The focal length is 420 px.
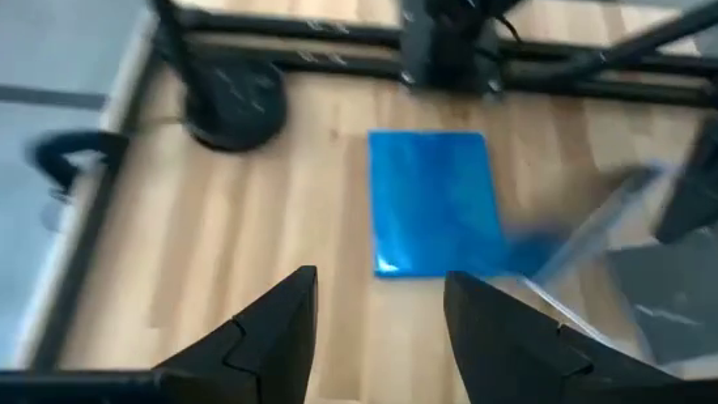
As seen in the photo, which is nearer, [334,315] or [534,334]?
[534,334]

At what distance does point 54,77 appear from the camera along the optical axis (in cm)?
163.2

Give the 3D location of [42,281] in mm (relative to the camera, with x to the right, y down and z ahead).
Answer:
(-298, 75, 387)

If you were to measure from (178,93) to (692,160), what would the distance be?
1.668ft

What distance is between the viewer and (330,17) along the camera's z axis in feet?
1.94

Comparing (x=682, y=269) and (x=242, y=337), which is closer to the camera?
(x=242, y=337)

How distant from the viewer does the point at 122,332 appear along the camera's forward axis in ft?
1.26

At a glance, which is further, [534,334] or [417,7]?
[417,7]

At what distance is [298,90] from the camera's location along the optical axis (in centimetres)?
53.3

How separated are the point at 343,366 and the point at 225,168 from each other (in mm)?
250

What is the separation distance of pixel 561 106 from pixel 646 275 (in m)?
0.23

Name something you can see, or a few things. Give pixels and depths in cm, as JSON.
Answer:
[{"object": "blue case", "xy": [434, 202], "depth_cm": 46.0}]

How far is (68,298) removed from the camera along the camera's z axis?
389 millimetres

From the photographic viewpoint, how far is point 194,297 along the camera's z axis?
0.41 m

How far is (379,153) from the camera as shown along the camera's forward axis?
485 millimetres

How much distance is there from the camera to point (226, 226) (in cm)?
44.1

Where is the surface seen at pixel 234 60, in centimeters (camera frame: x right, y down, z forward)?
(-14.9, -16.9, 51.0)

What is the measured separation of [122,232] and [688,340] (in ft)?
1.91
